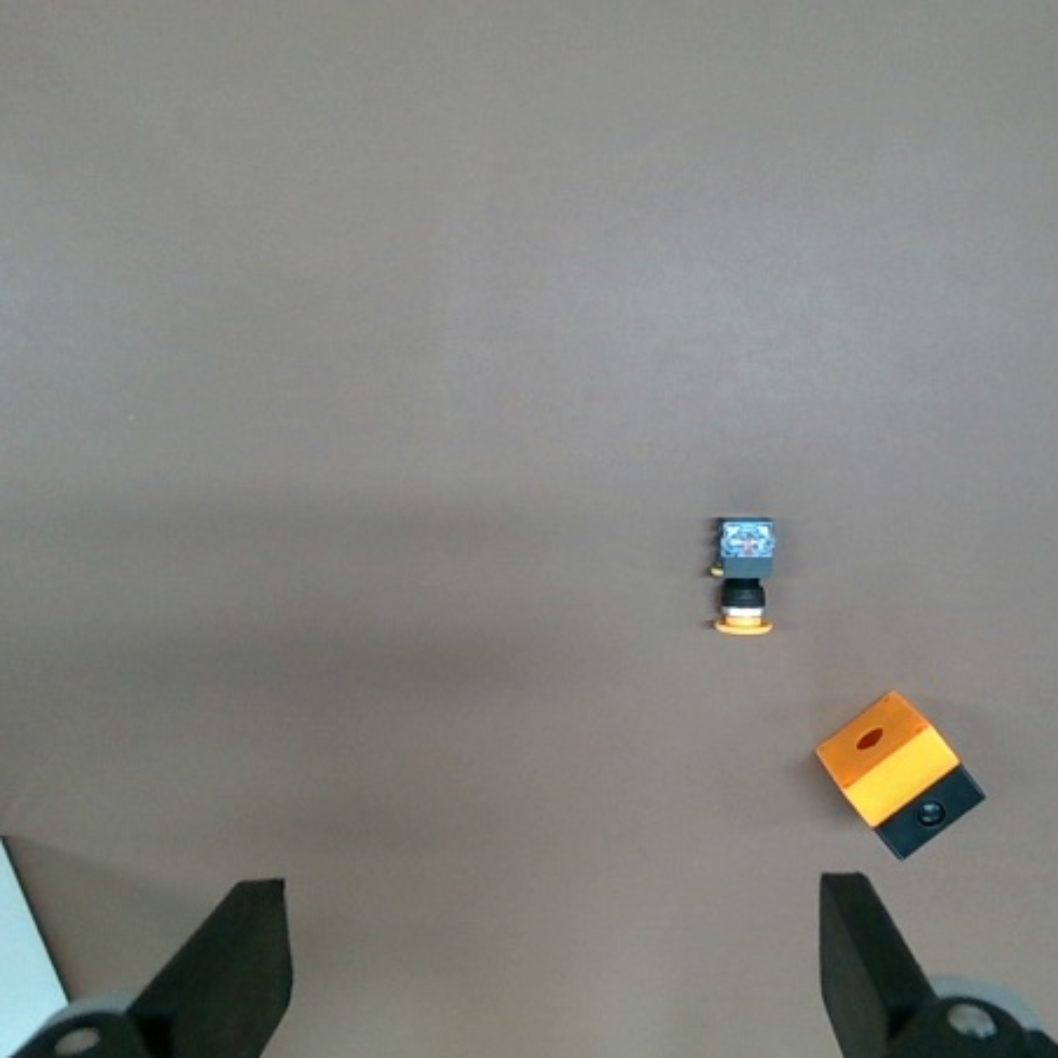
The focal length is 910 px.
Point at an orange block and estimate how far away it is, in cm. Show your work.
Position in the image: (885, 757)
Edge pixels: (843, 789), (930, 724)
Apparent size = √((930 − 843)² + (789 − 724)²) = 109 px
True size ≈ 6.9 cm
Depth = focal length × true size ÷ apparent size = 910 × 6.9 ÷ 109 = 57.6 cm
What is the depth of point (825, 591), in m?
0.63
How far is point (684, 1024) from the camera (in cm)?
68.7
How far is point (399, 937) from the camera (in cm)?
66.5
